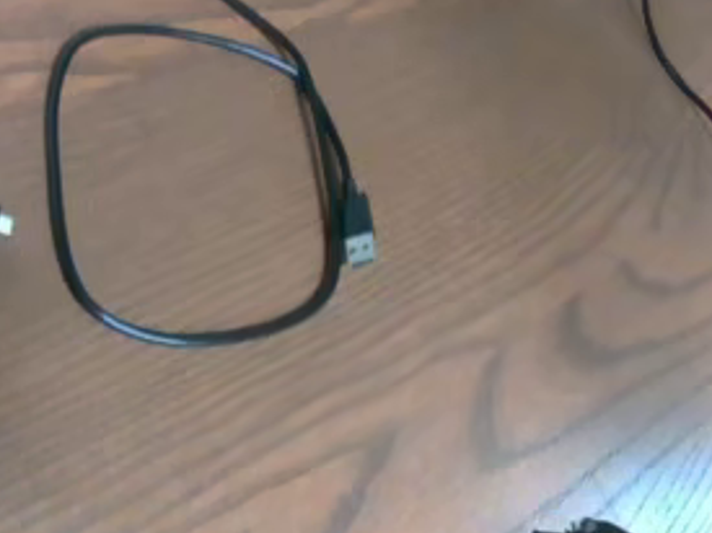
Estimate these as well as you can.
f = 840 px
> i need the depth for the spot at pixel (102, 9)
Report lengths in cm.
35 centimetres, roughly.
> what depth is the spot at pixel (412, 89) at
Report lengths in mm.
456 millimetres, roughly.
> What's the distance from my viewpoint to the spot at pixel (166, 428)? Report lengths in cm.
Around 29 centimetres.
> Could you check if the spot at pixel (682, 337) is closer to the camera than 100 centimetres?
yes
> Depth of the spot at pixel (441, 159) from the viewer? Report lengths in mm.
It's 447 millimetres away.
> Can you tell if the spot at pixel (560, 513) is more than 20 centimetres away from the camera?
yes
